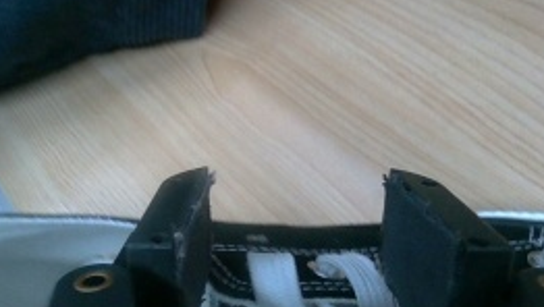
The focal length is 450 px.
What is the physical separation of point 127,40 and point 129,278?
20.0 centimetres

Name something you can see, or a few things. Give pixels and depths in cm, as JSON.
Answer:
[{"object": "dark sleeve", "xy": [1, 1], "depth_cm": 19.6}]

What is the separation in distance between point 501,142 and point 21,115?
0.242m

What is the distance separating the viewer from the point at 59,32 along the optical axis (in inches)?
8.70

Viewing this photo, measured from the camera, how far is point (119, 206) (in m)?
0.208

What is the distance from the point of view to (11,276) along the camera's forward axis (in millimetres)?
136

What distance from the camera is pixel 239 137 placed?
0.218m

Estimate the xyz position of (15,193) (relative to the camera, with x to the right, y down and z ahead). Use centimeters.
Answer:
(-12.9, 2.0, 22.0)

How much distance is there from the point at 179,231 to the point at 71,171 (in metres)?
0.169

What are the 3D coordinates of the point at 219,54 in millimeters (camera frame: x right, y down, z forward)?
(-29, -53, 246)

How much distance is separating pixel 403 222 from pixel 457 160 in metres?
0.118

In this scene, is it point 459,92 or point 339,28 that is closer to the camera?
point 459,92

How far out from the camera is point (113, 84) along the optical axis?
0.247 m

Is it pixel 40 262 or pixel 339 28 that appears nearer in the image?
pixel 40 262

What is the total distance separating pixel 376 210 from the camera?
0.623 feet

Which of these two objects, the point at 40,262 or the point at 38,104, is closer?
the point at 40,262

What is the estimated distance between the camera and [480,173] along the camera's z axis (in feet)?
0.629

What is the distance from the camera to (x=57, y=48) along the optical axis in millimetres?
236
